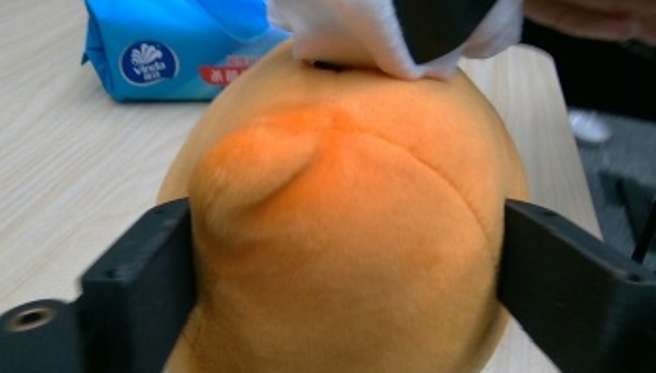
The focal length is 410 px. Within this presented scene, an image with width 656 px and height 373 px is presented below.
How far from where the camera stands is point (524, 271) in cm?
8.1

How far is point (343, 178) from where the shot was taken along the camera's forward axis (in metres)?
0.069

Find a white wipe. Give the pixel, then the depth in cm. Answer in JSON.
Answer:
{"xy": [335, 16], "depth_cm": 7.7}

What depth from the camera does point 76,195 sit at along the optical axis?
21.0 cm

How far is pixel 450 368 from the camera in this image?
8.1cm

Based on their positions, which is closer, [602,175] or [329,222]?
[329,222]

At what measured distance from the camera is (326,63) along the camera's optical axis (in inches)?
3.24

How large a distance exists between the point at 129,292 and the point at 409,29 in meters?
0.068

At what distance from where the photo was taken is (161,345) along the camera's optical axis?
69mm

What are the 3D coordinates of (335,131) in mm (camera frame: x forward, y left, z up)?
(70, -1, 9)

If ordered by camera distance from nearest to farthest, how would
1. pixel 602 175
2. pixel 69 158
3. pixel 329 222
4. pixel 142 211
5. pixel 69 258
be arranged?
pixel 329 222, pixel 69 258, pixel 142 211, pixel 69 158, pixel 602 175

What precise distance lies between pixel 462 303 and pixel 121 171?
0.682ft

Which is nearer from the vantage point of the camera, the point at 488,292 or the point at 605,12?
the point at 488,292

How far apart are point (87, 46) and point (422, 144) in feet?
0.836

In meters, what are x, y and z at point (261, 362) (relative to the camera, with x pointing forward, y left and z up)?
(0.076, 0.012, -0.033)

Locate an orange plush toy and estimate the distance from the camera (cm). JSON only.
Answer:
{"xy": [345, 252], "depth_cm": 7.0}

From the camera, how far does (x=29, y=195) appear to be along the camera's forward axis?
207 millimetres

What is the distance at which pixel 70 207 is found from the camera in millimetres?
204

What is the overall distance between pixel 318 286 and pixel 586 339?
1.75 inches
